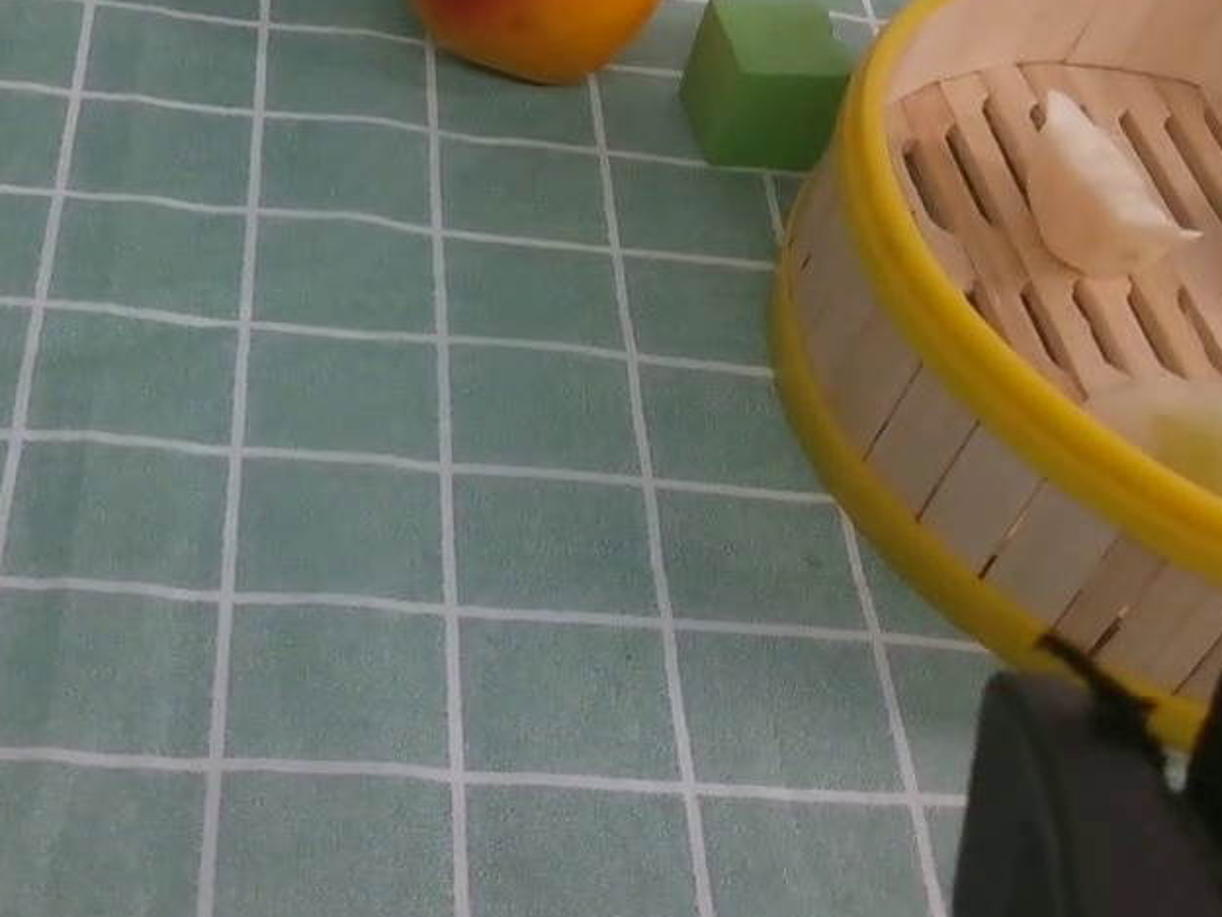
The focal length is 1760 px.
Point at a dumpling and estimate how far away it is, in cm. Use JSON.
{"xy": [1109, 225], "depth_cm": 43.5}
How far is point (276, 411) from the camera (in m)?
0.406
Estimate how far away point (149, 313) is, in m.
0.418
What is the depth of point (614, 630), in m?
0.380
